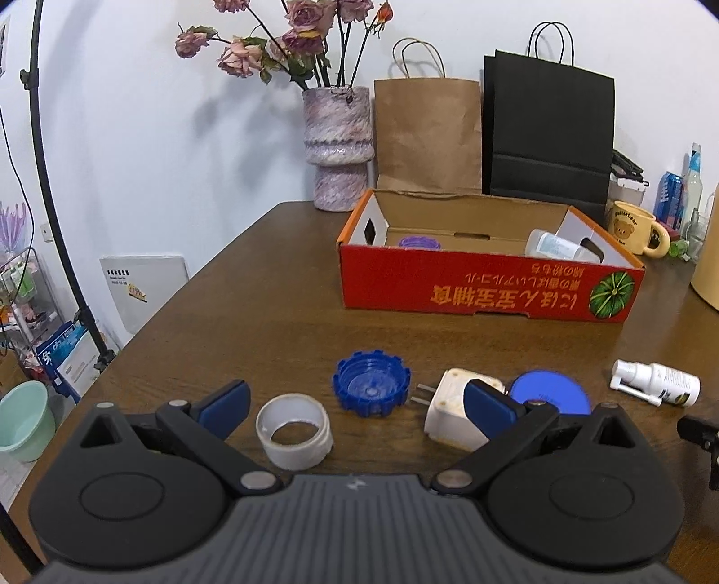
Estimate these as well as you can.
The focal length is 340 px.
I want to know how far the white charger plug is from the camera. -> 18.5 centimeters.
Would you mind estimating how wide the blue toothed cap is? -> 5.4 centimeters.
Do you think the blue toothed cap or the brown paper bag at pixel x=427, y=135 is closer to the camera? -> The blue toothed cap.
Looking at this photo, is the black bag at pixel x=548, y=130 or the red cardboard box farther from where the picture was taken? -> The black bag.
